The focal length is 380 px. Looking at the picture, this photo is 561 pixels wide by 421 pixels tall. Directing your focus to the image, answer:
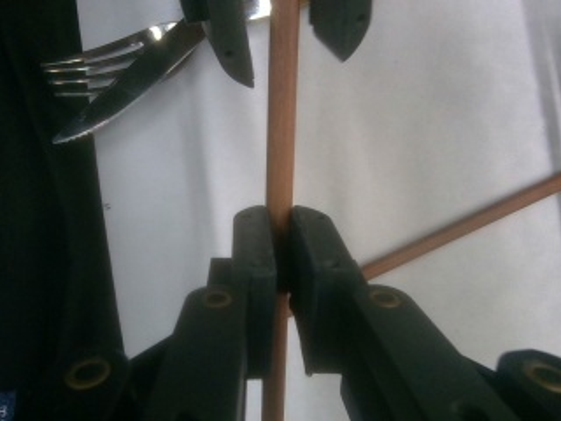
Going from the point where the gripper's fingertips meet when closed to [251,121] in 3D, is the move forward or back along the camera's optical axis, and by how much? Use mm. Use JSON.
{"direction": "forward", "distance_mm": 60}

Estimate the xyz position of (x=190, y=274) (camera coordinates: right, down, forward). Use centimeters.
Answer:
(-4.0, 2.8, 16.6)

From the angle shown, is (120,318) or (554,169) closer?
(120,318)

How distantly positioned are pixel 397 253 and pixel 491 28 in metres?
0.120

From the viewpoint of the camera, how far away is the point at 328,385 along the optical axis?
0.178 m

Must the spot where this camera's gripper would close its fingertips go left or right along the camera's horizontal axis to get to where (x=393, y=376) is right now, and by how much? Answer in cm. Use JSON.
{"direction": "right", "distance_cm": 1.7}

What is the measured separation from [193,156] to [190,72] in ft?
0.124

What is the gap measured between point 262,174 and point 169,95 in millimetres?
54

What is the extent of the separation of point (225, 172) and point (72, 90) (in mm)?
71

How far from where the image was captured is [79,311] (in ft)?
0.596

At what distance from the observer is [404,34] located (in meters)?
0.188

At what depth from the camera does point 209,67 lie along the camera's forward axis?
0.169 metres

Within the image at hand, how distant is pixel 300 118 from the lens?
6.97 inches

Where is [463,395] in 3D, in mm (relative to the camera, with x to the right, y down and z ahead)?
(22, 23, 49)

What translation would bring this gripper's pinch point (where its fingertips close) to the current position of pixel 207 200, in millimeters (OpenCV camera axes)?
(-31, -11, 56)

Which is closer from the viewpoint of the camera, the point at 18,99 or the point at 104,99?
the point at 104,99

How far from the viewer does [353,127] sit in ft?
0.597

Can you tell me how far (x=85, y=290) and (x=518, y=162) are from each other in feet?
0.734

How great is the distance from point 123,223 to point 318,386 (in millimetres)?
115

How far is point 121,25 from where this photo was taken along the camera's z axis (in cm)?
16.2

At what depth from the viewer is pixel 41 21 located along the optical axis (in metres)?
0.197

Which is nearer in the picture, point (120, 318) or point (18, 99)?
point (120, 318)

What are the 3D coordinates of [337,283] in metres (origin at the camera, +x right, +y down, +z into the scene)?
(0.010, 0.013, 0.070)

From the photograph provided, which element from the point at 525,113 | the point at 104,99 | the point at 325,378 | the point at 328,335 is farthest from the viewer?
the point at 525,113

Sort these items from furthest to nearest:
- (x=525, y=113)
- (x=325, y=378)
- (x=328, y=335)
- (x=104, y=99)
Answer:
(x=525, y=113)
(x=325, y=378)
(x=104, y=99)
(x=328, y=335)

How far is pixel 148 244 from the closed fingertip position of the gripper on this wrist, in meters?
0.076

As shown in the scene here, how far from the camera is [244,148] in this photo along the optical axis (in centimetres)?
17.2
